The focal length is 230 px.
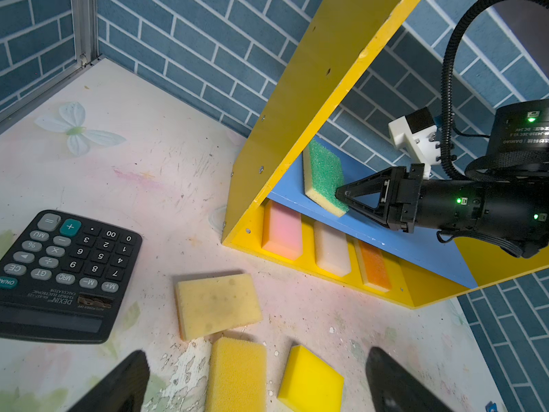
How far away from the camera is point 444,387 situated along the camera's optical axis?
1.632ft

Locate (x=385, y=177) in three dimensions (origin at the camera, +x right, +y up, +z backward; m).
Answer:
(0.133, 0.030, -0.298)

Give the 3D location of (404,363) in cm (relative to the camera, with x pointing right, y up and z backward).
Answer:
(25.9, -29.6, -46.9)

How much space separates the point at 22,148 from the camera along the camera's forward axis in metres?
0.301

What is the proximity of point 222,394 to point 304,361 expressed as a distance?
12.9 cm

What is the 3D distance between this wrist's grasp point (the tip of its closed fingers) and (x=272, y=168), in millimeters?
226

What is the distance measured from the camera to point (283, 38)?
50.3cm

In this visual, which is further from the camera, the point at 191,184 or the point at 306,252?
the point at 306,252

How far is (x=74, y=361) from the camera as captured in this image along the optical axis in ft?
0.694

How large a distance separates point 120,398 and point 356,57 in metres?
0.243

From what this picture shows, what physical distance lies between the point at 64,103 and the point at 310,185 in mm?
435

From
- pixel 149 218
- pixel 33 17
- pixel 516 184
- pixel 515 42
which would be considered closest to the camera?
pixel 516 184

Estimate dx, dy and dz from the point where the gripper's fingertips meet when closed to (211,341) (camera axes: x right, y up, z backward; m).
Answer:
(-0.076, -0.113, -0.205)

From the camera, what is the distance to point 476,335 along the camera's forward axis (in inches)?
28.90

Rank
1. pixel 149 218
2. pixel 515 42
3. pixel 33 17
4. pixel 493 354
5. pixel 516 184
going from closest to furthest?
1. pixel 516 184
2. pixel 149 218
3. pixel 33 17
4. pixel 515 42
5. pixel 493 354

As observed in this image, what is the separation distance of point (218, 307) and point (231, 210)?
15.3 centimetres

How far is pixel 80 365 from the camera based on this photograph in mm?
212

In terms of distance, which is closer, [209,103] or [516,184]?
[516,184]

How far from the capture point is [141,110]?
0.464 meters

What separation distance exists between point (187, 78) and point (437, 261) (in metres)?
0.650

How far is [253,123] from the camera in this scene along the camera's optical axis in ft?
2.068

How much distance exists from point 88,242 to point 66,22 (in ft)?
1.424

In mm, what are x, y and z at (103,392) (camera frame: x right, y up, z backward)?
(-52, -53, -62)

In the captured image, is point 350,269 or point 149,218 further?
point 350,269

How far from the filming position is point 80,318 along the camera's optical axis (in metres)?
0.211

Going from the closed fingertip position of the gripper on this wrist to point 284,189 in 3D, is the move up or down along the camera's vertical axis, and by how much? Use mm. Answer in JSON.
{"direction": "up", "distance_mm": 77}

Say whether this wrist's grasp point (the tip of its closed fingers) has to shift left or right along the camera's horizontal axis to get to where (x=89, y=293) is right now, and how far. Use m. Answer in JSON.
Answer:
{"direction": "left", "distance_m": 0.195}
